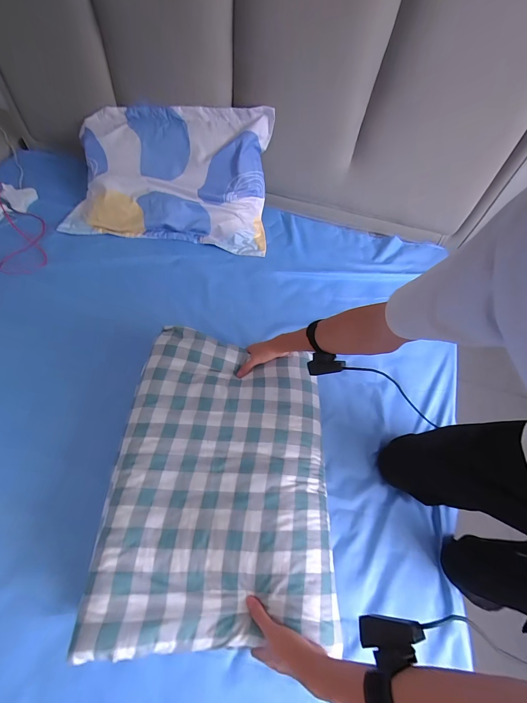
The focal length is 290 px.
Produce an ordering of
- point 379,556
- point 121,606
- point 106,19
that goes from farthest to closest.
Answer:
point 106,19, point 379,556, point 121,606

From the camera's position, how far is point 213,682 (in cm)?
50.6

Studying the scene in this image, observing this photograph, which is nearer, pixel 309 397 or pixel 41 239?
pixel 309 397

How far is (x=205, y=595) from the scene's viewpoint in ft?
1.534

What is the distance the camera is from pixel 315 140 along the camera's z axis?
1.029 metres

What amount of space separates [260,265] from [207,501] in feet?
2.361

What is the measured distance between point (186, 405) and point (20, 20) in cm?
141.0

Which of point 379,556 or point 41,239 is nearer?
point 379,556

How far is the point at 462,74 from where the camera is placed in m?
0.894

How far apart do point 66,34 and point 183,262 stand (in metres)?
0.863

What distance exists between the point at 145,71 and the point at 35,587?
151.8cm

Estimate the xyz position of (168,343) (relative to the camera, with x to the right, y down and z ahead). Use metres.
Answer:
(-0.219, -0.019, 0.676)

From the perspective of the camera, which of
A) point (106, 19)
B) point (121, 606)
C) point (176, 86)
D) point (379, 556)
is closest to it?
point (121, 606)

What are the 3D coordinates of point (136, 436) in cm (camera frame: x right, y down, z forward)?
(-24.8, 16.5, 56.9)

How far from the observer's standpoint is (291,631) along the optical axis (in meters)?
0.429

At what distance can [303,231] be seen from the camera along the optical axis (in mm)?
1077

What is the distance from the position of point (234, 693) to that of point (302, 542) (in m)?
0.284

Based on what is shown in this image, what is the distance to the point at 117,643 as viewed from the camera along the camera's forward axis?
412 mm

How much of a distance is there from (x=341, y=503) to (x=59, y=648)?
580mm

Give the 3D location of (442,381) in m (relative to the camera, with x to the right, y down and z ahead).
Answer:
(0.495, 0.083, 0.808)

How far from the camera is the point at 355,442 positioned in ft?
2.411

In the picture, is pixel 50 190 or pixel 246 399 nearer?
pixel 246 399

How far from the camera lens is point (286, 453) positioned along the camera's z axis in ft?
1.883
